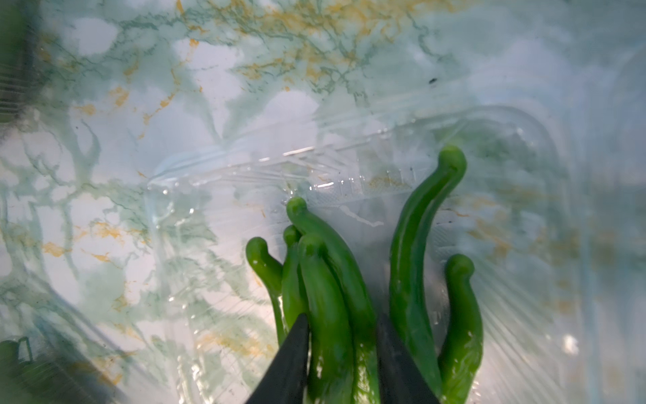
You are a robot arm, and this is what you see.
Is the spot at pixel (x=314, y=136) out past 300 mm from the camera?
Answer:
No
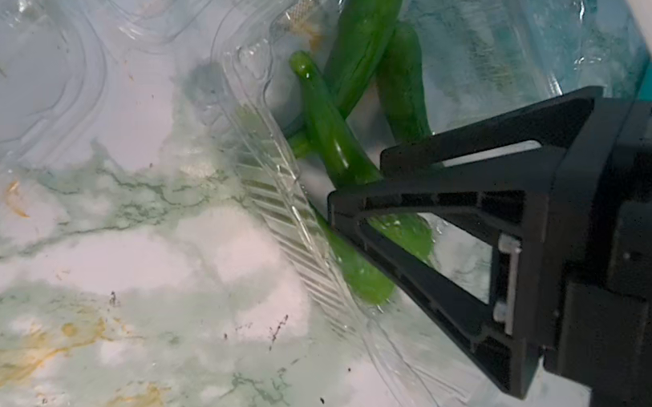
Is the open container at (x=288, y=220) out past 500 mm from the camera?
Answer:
No
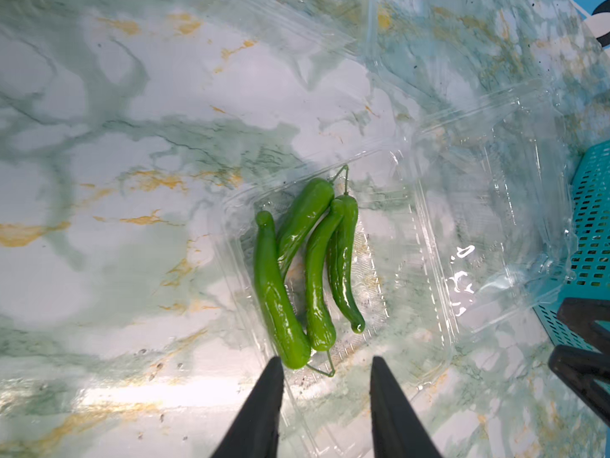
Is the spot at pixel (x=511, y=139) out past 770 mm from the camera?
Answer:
No
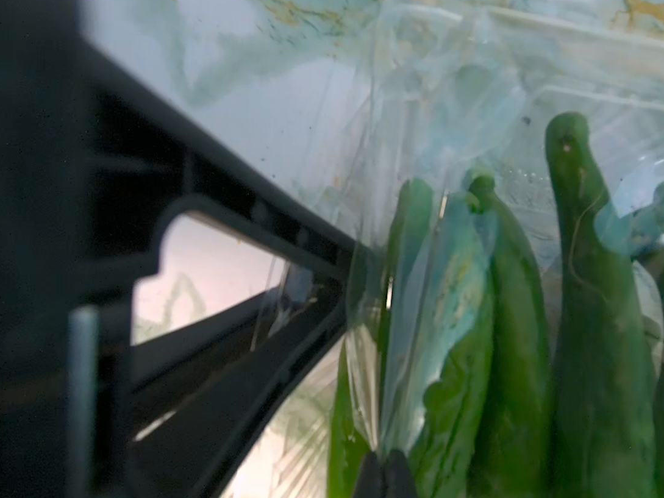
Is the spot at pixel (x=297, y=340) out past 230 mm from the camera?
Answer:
No
